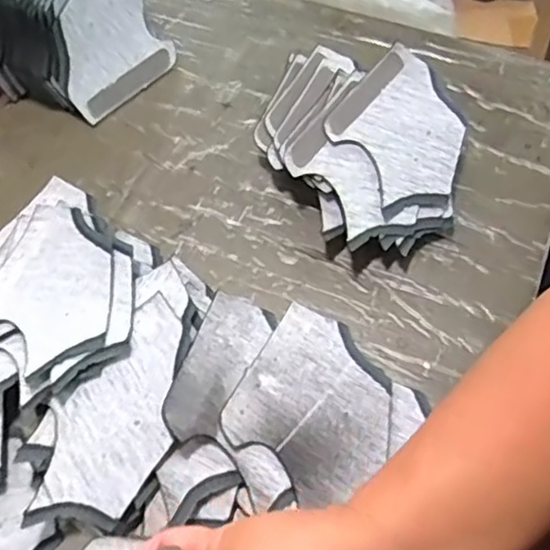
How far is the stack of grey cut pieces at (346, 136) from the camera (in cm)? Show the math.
Opposite edges: (253, 139), (465, 139)
Physical size ≈ 16.8 cm
Size in the image = 465 − 253 = 212 px
Focal length ≈ 650 px
Depth = focal length × physical size / size in the image = 650 × 16.8 / 212 = 51.5 cm
